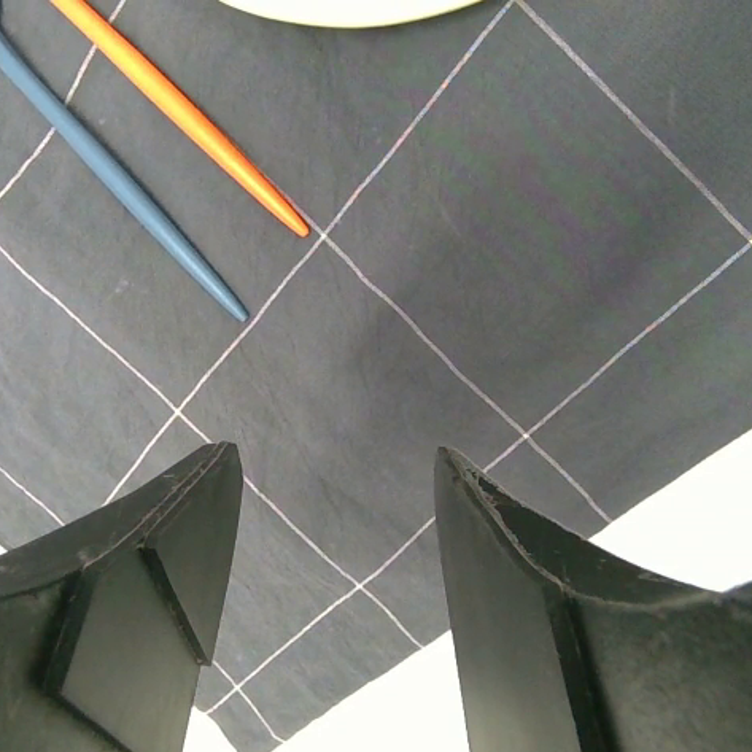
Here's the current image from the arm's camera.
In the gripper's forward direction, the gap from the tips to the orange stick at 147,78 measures 12.0 cm.
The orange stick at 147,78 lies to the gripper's left.
